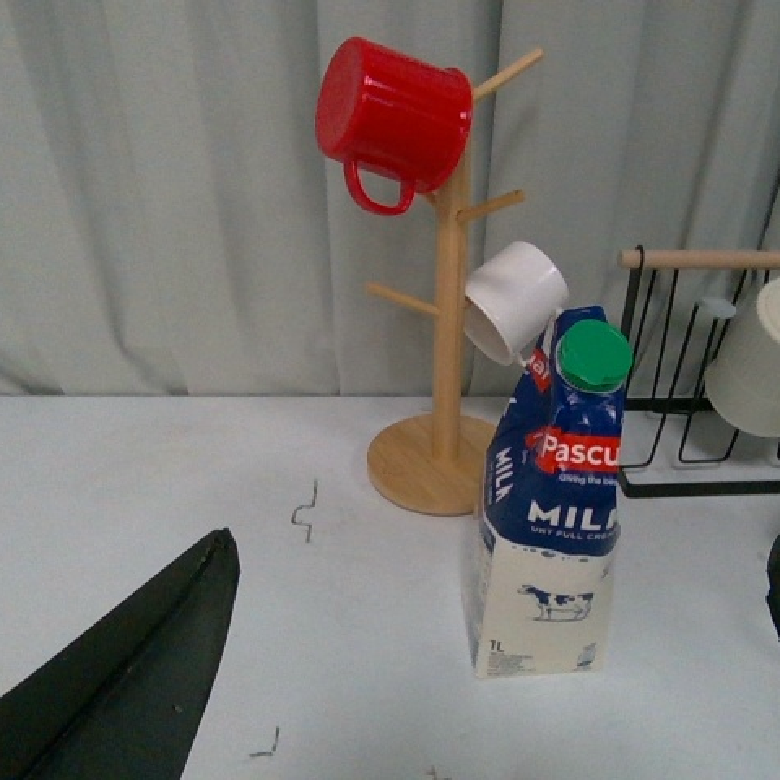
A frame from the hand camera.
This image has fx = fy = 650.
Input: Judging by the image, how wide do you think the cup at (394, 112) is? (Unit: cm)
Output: ~9 cm
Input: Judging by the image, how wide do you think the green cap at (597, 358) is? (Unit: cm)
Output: ~3 cm
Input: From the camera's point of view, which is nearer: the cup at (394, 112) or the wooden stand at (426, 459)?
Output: the cup
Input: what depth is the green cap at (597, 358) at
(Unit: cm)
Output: ~27 cm
